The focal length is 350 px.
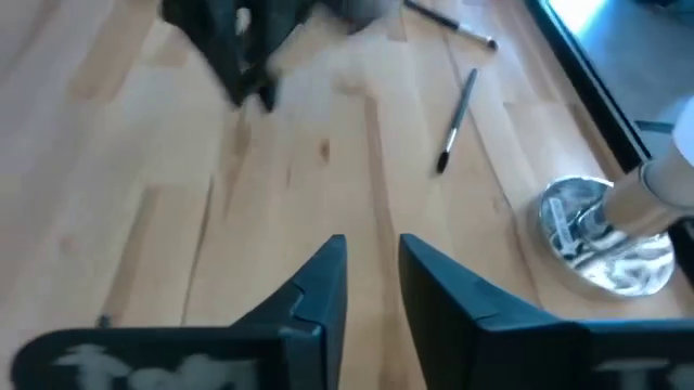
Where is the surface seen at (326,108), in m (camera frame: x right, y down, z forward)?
(-0.016, -0.074, 0.314)

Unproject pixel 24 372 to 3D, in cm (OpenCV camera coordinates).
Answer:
(-3.2, 1.8, 3.5)

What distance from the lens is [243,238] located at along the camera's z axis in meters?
0.235

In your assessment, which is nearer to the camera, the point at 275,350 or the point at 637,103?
the point at 275,350

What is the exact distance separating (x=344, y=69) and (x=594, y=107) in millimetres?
260

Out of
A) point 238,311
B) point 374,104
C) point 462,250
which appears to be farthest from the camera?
point 374,104

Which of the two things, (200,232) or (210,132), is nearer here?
(200,232)

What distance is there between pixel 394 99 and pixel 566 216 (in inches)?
6.89

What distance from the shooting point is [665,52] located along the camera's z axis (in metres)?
2.170

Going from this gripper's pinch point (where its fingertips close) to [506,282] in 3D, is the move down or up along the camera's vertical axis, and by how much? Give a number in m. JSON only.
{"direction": "down", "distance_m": 0.044}

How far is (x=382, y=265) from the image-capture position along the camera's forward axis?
0.238 meters

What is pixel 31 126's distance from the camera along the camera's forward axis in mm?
259

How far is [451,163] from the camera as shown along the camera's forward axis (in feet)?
0.981

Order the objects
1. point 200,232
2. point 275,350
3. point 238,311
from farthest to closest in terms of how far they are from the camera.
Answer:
point 200,232
point 238,311
point 275,350

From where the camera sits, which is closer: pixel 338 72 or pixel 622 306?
pixel 622 306

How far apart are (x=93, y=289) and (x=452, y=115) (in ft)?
1.012

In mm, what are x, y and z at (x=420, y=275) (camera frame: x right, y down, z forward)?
(18, 20, 84)

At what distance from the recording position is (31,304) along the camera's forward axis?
0.639 ft

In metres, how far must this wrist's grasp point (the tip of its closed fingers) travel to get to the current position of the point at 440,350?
0.039

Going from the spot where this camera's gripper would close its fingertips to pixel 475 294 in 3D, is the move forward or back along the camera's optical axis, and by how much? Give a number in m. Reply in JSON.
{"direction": "back", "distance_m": 0.041}

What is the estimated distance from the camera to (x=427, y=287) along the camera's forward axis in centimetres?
8.0

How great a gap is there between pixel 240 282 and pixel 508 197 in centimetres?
21.5

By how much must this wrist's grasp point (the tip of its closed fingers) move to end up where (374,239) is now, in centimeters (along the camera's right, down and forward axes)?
(1.0, 1.5, 13.9)

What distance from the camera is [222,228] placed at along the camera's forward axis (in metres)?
0.237

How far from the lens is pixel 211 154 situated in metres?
0.269

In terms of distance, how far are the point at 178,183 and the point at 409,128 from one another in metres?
0.194

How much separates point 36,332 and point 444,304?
226 mm
